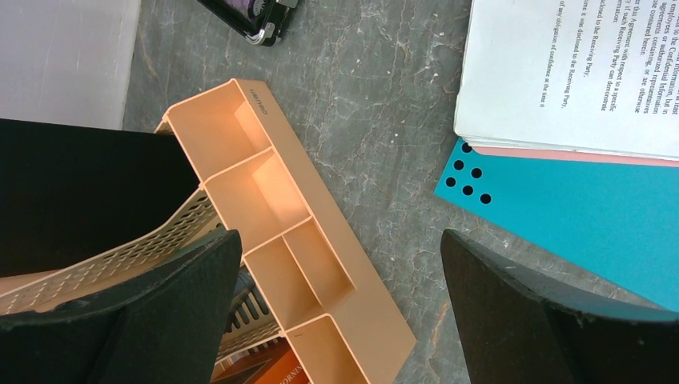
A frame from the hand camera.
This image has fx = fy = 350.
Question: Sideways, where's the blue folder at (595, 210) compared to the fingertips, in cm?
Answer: About 17.4 centimetres right.

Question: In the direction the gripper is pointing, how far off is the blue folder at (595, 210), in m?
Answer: Roughly 0.059 metres.

